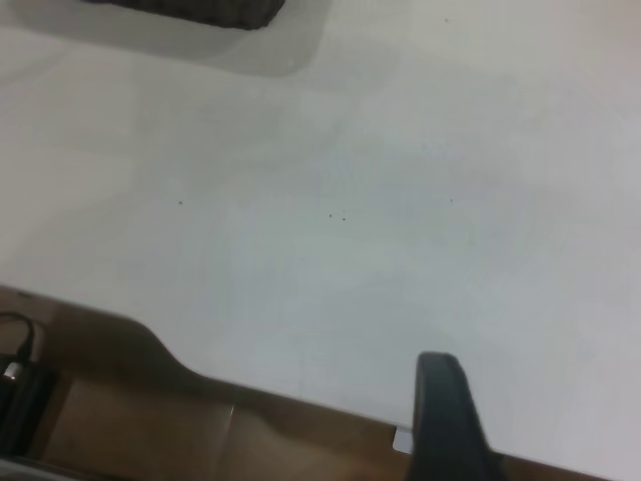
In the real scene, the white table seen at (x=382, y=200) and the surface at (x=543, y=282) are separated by 12.5 cm, point to point.
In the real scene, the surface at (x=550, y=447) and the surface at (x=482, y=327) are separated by 8.5 cm, point to point.
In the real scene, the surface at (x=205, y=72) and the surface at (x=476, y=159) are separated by 21.8 cm, point to point.
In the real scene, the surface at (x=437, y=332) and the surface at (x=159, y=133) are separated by 24.9 cm, point to point.
